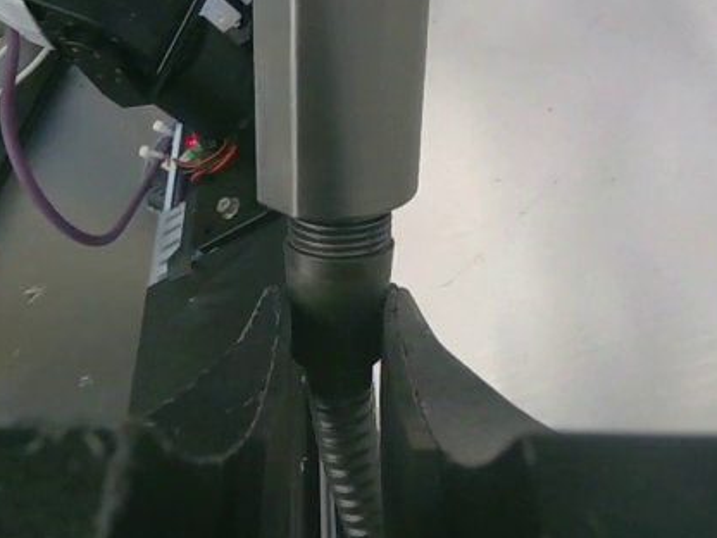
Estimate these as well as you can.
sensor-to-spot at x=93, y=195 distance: 54.2 centimeters
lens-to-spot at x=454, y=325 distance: 27.7 centimeters
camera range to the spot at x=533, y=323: 25.6 centimeters
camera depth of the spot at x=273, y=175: 11.8 centimeters
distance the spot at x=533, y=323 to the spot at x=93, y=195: 40.9 centimeters
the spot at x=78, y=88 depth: 67.6 centimeters
